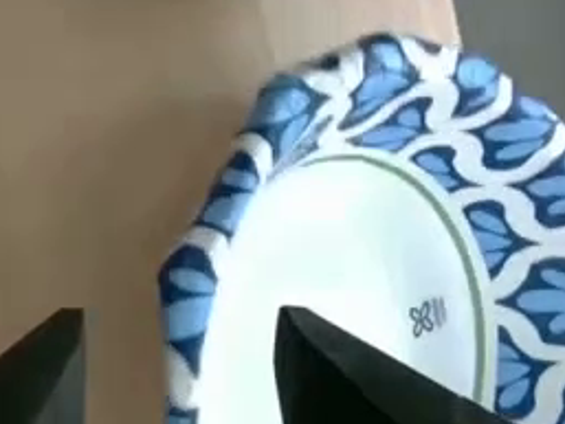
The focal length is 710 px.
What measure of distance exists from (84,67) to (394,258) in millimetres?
108

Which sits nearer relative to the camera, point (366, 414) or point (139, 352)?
point (366, 414)

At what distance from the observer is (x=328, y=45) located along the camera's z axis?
24.7 centimetres

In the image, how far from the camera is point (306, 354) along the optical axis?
3.70 inches

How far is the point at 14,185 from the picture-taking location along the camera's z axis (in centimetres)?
17.7

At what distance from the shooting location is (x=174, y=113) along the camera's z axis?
0.685 ft

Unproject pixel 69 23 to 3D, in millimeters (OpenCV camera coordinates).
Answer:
(-58, -52, 189)

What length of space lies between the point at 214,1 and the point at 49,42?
57mm

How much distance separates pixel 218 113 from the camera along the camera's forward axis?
0.717 feet

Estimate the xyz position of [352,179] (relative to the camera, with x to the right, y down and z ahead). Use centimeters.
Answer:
(1.9, -0.9, 21.4)

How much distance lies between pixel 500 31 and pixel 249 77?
1901 millimetres

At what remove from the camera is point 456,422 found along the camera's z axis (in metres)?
0.074

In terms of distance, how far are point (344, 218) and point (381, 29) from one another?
0.082 meters

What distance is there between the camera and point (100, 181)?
0.632ft

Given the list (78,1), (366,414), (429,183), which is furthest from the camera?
(429,183)

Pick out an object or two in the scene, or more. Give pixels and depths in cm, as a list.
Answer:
- patterned bowl (412, 308): 23.2 cm

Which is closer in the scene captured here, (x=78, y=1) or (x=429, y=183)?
(x=78, y=1)

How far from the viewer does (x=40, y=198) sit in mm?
182
